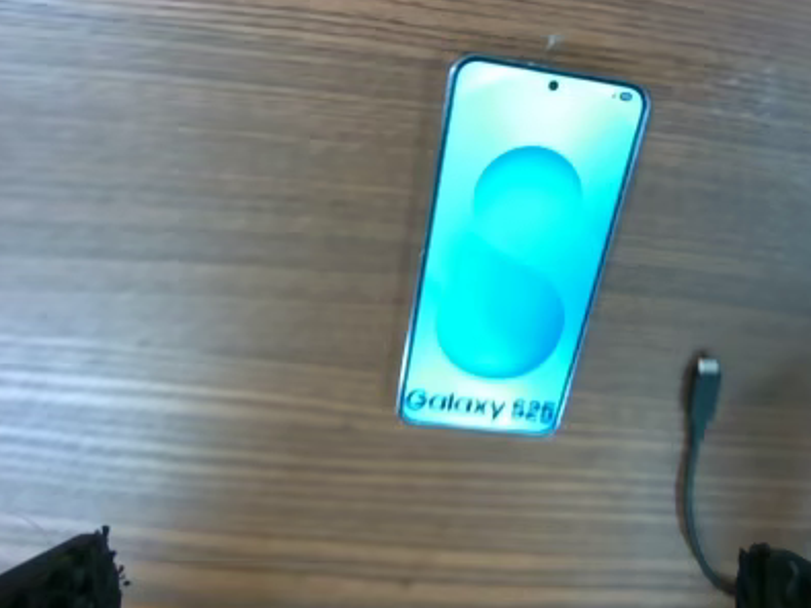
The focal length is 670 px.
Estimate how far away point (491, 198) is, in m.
0.240
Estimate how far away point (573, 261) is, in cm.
25.5
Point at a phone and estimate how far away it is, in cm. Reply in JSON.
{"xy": [545, 130], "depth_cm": 23.1}
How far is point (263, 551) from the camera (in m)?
0.313
